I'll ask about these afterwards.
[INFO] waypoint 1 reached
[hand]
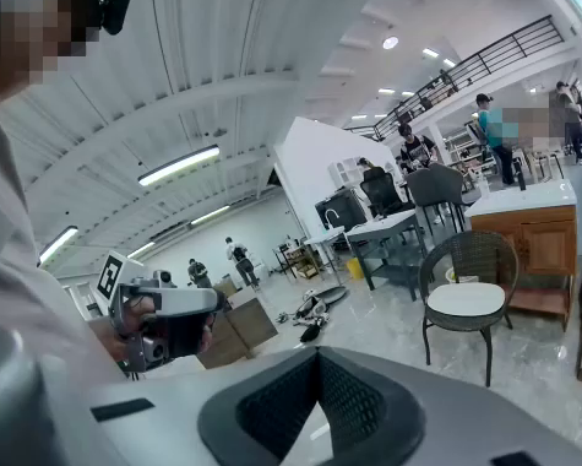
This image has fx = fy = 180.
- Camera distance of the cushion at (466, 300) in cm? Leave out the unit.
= 65
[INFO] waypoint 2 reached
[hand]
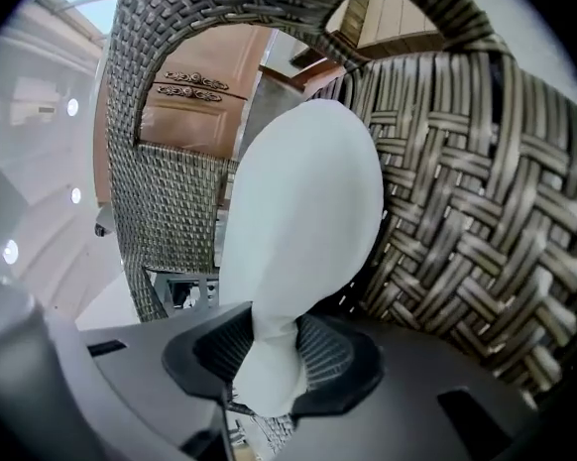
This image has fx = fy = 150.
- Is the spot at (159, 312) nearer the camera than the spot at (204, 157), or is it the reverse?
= spot at (204, 157)
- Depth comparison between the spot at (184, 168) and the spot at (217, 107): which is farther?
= spot at (217, 107)
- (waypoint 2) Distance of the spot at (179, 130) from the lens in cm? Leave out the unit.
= 26
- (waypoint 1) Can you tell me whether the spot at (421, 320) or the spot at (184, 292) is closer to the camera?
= spot at (184, 292)
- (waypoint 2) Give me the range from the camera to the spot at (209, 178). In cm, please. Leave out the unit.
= 24
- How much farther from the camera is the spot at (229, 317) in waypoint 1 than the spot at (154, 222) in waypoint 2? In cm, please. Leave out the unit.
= 152
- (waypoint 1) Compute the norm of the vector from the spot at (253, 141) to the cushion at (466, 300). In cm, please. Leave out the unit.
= 387
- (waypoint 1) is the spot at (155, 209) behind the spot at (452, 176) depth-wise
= Yep.
